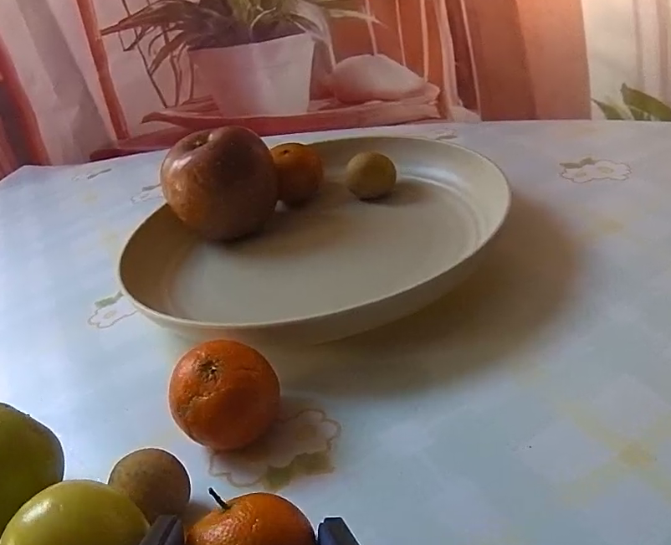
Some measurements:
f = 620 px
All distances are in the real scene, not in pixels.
How far are pixel <550, 455> and pixel <575, 257> from each other? 12.3 cm.
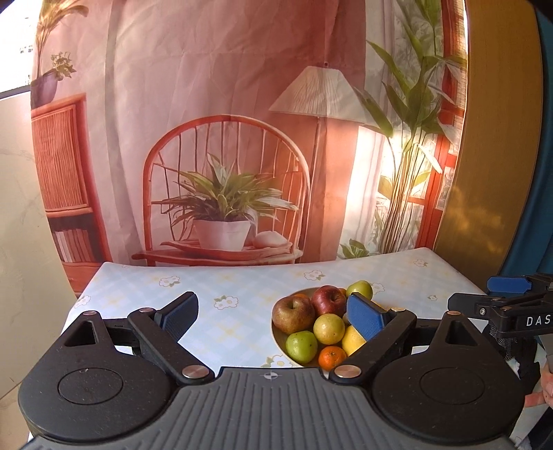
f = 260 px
How far are pixel <116, 330> and pixel <264, 157> from each other? 52.9 cm.
